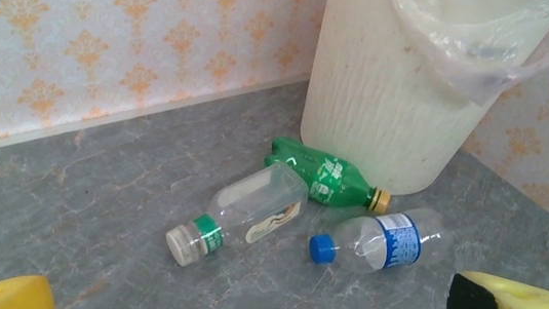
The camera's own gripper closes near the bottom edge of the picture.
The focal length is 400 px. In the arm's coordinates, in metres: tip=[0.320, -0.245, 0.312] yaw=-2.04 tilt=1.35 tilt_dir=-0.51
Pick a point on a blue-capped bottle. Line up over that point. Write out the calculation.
Blue-capped bottle: pixel (366, 244)
Going straight down, the gripper lands: below the picture
Offset right in the picture ≈ 0.168 m
Offset up in the picture ≈ 0.216 m
Picture right, in the arm's axes = (cos(yaw), sin(yaw)) = (cos(-2.04), sin(-2.04)) = (-0.452, -0.892)
Picture up, in the arm's axes = (-sin(yaw), cos(yaw)) = (0.892, -0.452)
Move = offset right · picture right + offset up · picture up = 0.168 · (-0.452, -0.892) + 0.216 · (0.892, -0.452) = (0.117, -0.247) m
New position = tip + move = (0.320, -0.245) + (0.117, -0.247) = (0.437, -0.492) m
Length of the move = √(0.117² + (-0.247)²) = 0.273 m
Lined up before moving (within 0.02 m)? 0.273 ≥ 0.02, so no
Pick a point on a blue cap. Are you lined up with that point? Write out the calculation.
Blue cap: pixel (321, 244)
Going straight down, the gripper lands: below the picture
Offset right in the picture ≈ 0.121 m
Offset up in the picture ≈ 0.217 m
Picture right, in the arm's axes = (cos(yaw), sin(yaw)) = (cos(-2.04), sin(-2.04)) = (-0.452, -0.892)
Picture up, in the arm's axes = (-sin(yaw), cos(yaw)) = (0.892, -0.452)
Move = offset right · picture right + offset up · picture up = 0.121 · (-0.452, -0.892) + 0.217 · (0.892, -0.452) = (0.139, -0.206) m
New position = tip + move = (0.320, -0.245) + (0.139, -0.206) = (0.459, -0.451) m
Length of the move = √(0.139² + (-0.206)²) = 0.249 m
Lined up (within 0.02 m)? 0.249 ≥ 0.02, so no
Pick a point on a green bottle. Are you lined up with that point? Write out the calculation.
Green bottle: pixel (337, 185)
Going straight down, the gripper lands: below the picture
Offset right in the picture ≈ 0.150 m
Offset up in the picture ≈ 0.301 m
Picture right, in the arm's axes = (cos(yaw), sin(yaw)) = (cos(-2.04), sin(-2.04)) = (-0.452, -0.892)
Picture up, in the arm's axes = (-sin(yaw), cos(yaw)) = (0.892, -0.452)
Move = offset right · picture right + offset up · picture up = 0.150 · (-0.452, -0.892) + 0.301 · (0.892, -0.452) = (0.201, -0.270) m
New position = tip + move = (0.320, -0.245) + (0.201, -0.270) = (0.521, -0.515) m
Length of the move = √(0.201² + (-0.270)²) = 0.337 m
Lined up (within 0.02 m)? 0.337 ≥ 0.02, so no
